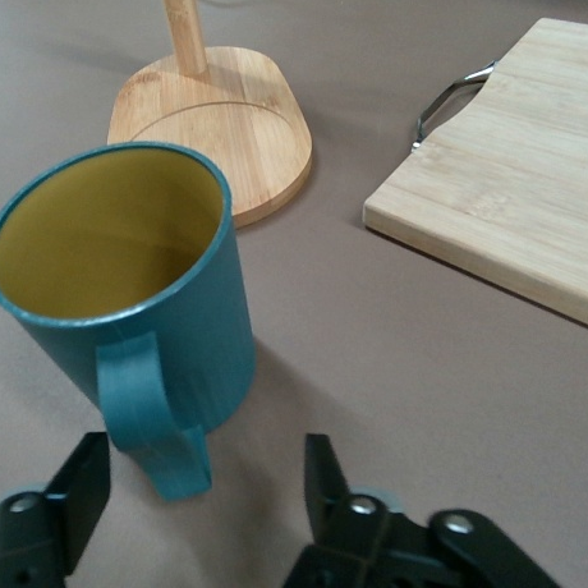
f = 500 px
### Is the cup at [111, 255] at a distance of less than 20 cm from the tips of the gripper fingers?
Yes.

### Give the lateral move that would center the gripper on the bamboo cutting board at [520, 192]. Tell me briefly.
I'd say 15.5 cm right.

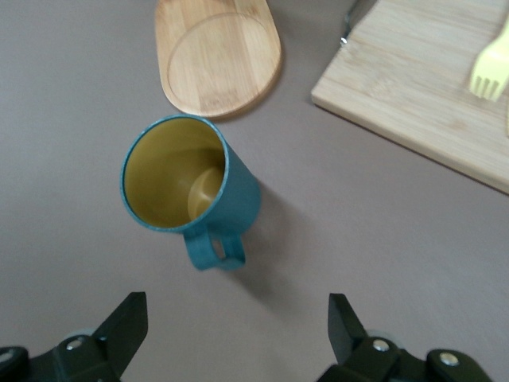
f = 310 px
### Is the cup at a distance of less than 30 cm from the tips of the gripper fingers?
Yes.

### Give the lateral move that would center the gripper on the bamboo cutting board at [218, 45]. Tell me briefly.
I'd say 3.3 cm left.

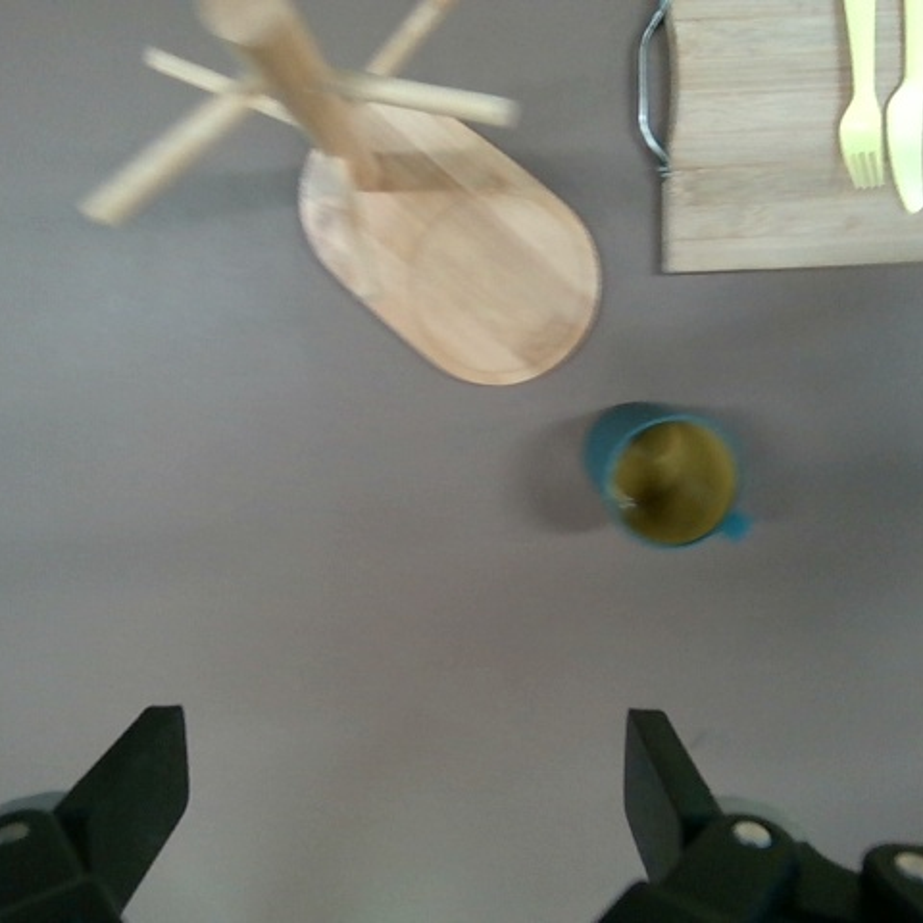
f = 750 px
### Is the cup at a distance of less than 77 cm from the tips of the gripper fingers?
Yes.

